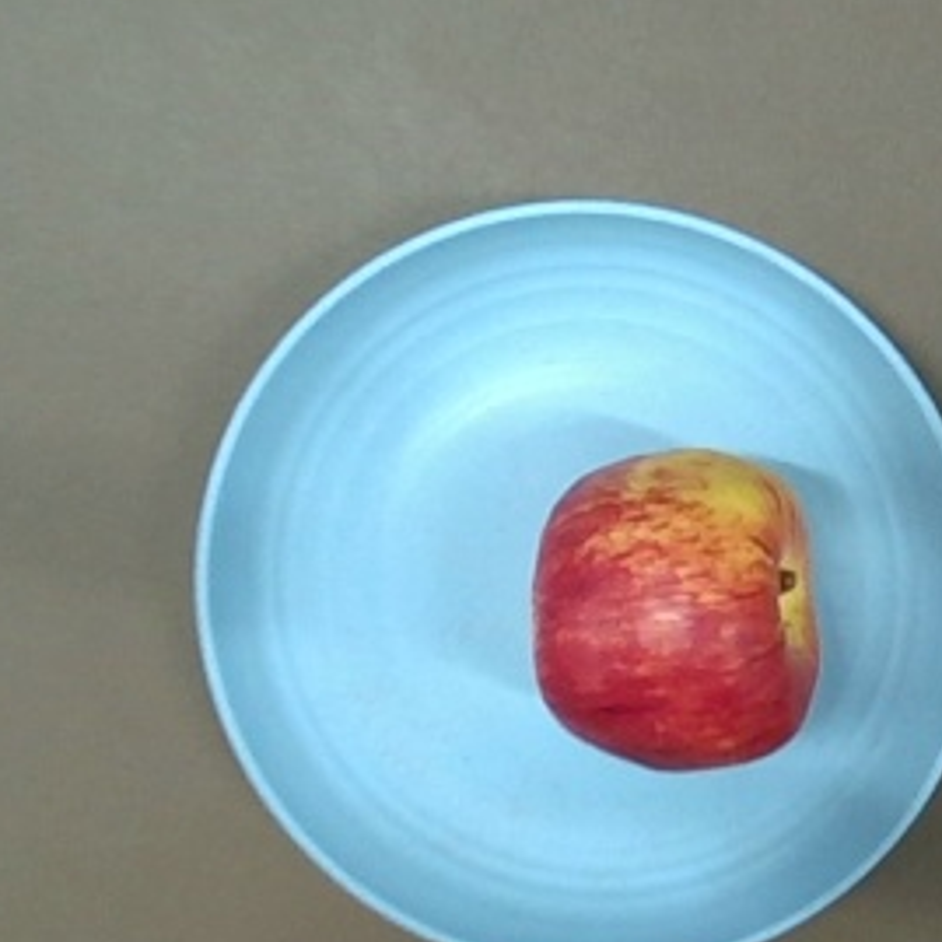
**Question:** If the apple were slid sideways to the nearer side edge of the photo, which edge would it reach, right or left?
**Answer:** right

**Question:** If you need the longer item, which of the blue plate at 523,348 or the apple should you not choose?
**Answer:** the apple

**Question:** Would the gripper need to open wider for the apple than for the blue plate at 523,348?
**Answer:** no

